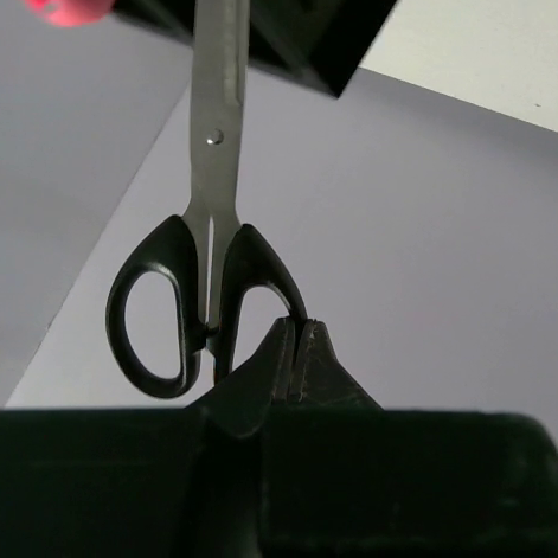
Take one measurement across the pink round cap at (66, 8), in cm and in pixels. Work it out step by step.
Actual size ≈ 3.7 cm
Edges: (31, 8), (110, 8)
Size in the image = 110 - 31 = 79 px
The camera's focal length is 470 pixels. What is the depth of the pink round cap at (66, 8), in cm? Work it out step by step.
Distance = focal length · actual size / size in the image = 470 · 3.7 / 79 = 22.0 cm
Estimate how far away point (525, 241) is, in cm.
42.5
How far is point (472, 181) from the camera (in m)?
0.459
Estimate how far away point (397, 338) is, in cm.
45.9
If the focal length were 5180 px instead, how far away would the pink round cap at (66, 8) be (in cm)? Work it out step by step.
Distance = focal length · actual size / size in the image = 5180 · 3.7 / 79 = 242.6 cm
